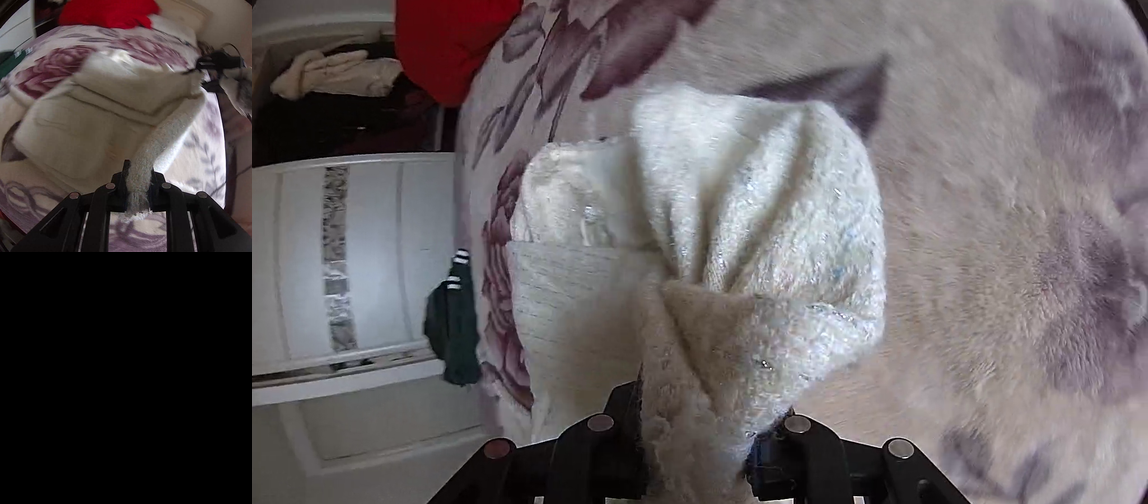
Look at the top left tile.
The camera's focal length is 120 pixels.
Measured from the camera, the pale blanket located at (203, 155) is 327 mm away.
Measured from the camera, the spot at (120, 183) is 81 mm away.
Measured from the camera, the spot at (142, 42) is 600 mm away.
